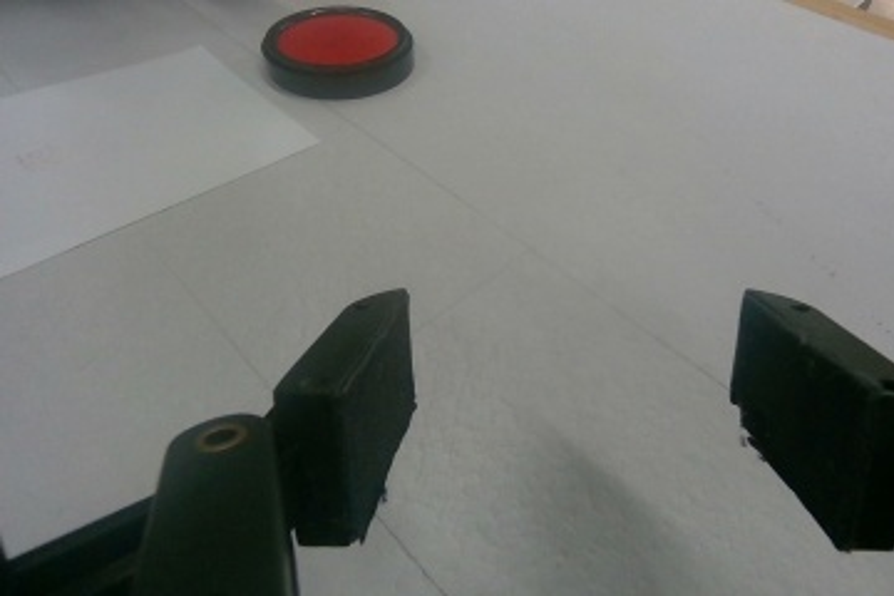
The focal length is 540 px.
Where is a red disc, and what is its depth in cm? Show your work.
Pixel: (334, 40)
Edge pixels: (276, 39), (398, 39)
Apparent size = 398 - 276 = 122 px
Real size ≈ 5.6 cm
Distance = focal length · real size / apparent size = 540 · 5.6 / 122 = 24.8 cm
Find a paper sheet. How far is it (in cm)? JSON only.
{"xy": [130, 137], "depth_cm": 21.4}
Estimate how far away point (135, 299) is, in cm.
16.2
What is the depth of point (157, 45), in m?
0.26
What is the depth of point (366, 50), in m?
0.25
